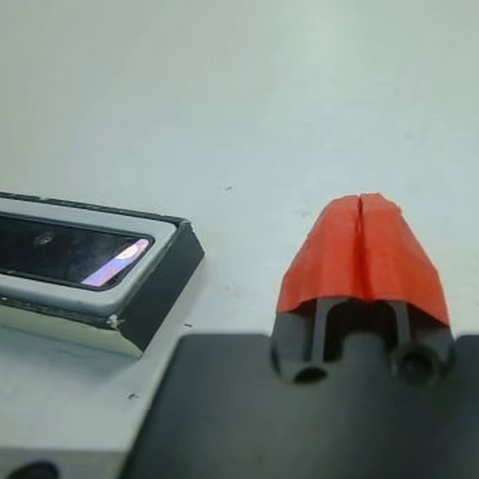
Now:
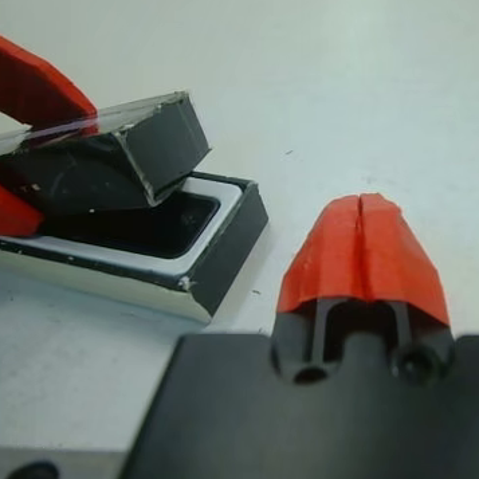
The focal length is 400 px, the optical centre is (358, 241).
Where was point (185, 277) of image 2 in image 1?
[114, 315]
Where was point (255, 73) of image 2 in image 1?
[201, 109]
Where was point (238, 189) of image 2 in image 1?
[172, 227]
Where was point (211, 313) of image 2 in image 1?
[142, 348]
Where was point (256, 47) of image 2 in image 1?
[204, 83]
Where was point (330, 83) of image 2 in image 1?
[272, 120]
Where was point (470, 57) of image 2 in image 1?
[403, 95]
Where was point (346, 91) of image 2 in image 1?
[287, 128]
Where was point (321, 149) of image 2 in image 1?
[259, 184]
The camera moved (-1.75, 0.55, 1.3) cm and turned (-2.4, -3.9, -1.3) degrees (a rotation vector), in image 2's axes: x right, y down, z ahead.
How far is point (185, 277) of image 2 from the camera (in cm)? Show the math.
In image 1: (114, 315)
Lens distortion: small
With the camera's turn undone = (114, 315) rotated by (2.4, 3.9, 1.3) degrees = (150, 290)
Parallax in x = 150 − 185 = -35 px
Pixels from centre = 150 − 358 = -208 px
Depth = (focal length × move right − pixels from centre × move ahead) ÷ parallax = (400 × (-1.75) − (-208) × 1.3) ÷ (-35) = (-700 − (-270.4)) ÷ (-35) = -429.6 ÷ (-35) = 12.3 cm
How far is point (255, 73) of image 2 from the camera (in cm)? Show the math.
In image 1: (201, 109)
Lens distortion: small
With the camera's turn undone = (201, 109) rotated by (2.4, 3.9, 1.3) degrees = (233, 90)
Parallax in x = 233 − 255 = -22 px
Pixels from centre = 233 − 358 = -125 px
Depth = (focal length × move right − pixels from centre × move ahead) ÷ parallax = (400 × (-1.75) − (-125) × 1.3) ÷ (-22) = (-700 − (-162.5)) ÷ (-22) = -537.5 ÷ (-22) = 24.4 cm
